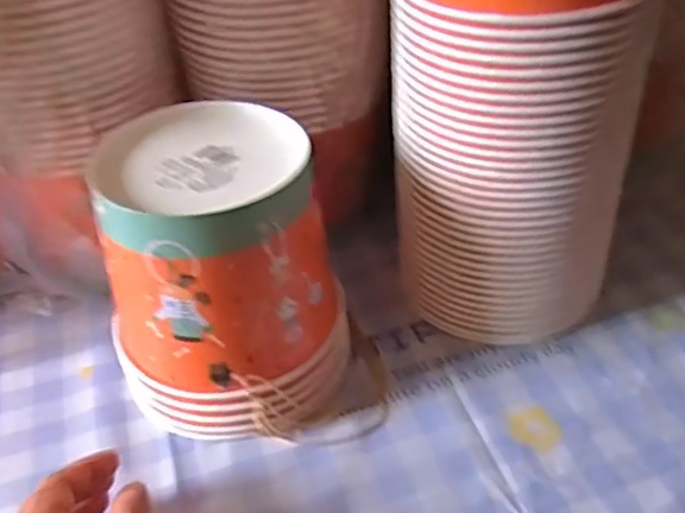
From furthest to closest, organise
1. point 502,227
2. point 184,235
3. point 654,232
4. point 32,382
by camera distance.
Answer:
point 654,232 → point 32,382 → point 502,227 → point 184,235

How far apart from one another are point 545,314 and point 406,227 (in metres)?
0.12

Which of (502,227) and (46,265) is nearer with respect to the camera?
(502,227)

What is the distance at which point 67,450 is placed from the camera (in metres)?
0.50

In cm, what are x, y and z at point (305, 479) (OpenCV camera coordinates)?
(-2.4, 14.6, 46.8)

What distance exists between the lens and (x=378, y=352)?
1.811 feet

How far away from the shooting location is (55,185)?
0.52 metres

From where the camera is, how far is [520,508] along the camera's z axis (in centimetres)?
44.2

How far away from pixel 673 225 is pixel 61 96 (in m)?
0.52

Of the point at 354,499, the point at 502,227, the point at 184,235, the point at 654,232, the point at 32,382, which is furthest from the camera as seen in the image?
the point at 654,232

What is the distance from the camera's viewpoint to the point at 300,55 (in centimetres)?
50.8

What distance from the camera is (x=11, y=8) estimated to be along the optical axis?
437 mm

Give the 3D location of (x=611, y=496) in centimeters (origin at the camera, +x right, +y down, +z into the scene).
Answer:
(17.1, 15.3, 44.3)

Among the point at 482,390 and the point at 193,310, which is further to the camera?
the point at 482,390

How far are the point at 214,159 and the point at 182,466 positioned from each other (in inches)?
8.15

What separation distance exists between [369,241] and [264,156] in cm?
21.8

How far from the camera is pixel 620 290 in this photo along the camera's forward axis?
586mm

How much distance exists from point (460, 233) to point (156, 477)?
27.1 cm

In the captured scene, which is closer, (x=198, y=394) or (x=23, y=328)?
(x=198, y=394)

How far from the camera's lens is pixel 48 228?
0.53 m

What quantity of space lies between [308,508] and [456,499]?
94mm

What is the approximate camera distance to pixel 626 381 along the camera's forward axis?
0.51 m

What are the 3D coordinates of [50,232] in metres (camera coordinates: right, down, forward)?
(-0.214, -0.018, 0.537)
